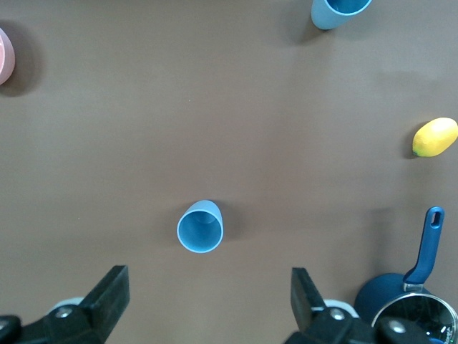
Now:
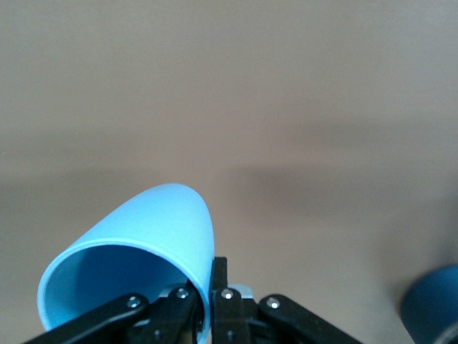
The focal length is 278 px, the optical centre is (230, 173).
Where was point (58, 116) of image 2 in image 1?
[116, 193]
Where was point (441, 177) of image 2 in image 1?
[358, 214]
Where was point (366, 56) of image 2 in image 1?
[296, 147]
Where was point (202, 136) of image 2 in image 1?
[205, 199]
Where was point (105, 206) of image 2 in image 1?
[143, 250]
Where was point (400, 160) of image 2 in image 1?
[329, 205]
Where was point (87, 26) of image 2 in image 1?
[137, 143]
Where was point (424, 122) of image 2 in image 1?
[339, 181]
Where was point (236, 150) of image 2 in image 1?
[226, 206]
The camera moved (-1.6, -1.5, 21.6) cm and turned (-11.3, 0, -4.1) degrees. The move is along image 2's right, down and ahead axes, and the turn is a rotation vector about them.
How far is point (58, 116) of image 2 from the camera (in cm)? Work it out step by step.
Same point in image 1: (116, 193)
Lens distortion: small
Corrected for the turn = (116, 193) rotated by (11.3, 0, 4.1) degrees = (116, 130)
Shift in x = 116 - 58 = 58 px
Pixels from centre = 116 - 230 = -114 px
Depth = (focal length · move right - pixels from centre · move ahead) / shift = (278 · (-1.6) - (-114) · 21.6) / 58 = (-444.8 - (-2462.4)) / 58 = 2017.6 / 58 = 34.8 cm
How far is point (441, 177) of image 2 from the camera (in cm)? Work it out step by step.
Same point in image 1: (358, 214)
Lens distortion: small
Corrected for the turn = (358, 214) rotated by (11.3, 0, 4.1) degrees = (355, 168)
Shift in x = 355 - 441 = -86 px
Pixels from centre = 355 - 230 = 125 px
Depth = (focal length · move right - pixels from centre · move ahead) / shift = (278 · (-1.6) - 125 · 21.6) / (-86) = (-444.8 - 2700) / (-86) = -3144.8 / (-86) = 36.6 cm
